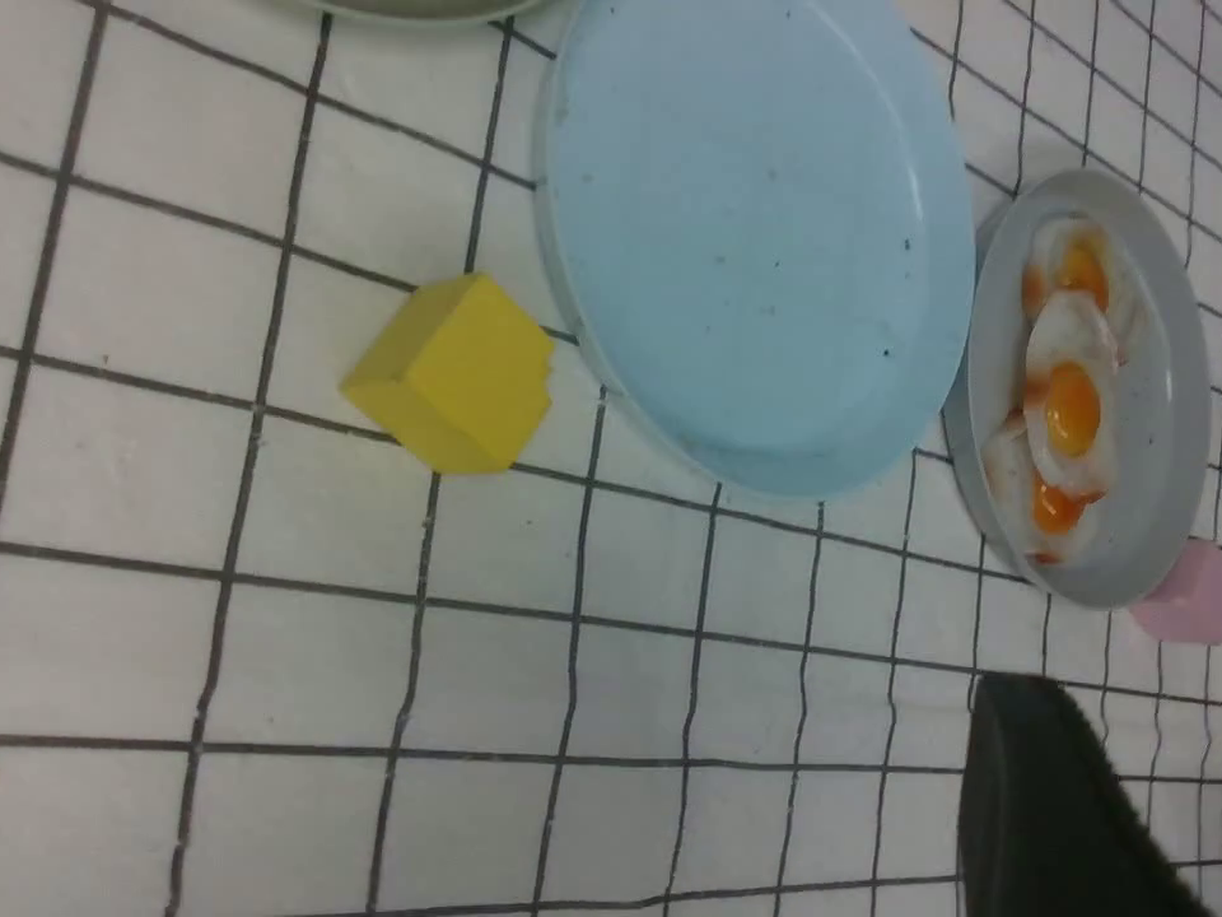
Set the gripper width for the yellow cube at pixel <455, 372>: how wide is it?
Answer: About 4.6 cm.
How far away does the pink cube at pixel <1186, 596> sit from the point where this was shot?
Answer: 50.5 cm.
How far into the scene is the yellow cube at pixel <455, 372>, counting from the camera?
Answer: Maybe 26.6 cm.
